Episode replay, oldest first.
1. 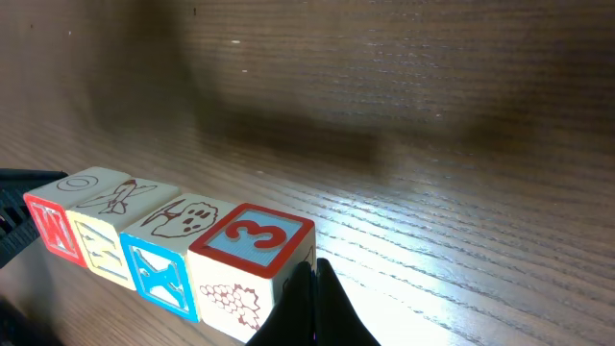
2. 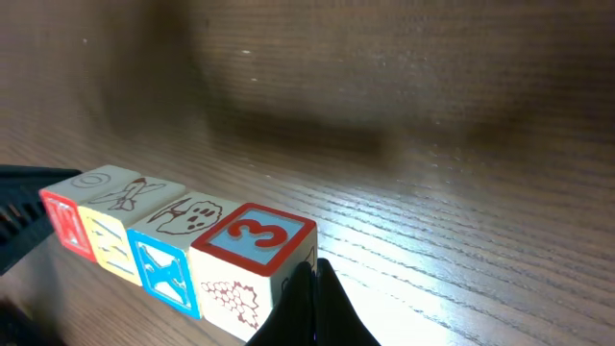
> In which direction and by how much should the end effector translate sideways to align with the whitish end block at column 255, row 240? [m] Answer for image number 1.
0.015 left
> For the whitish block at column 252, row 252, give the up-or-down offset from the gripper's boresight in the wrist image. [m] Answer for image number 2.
0.010 up
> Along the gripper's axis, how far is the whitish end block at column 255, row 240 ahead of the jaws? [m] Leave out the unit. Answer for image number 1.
0.009
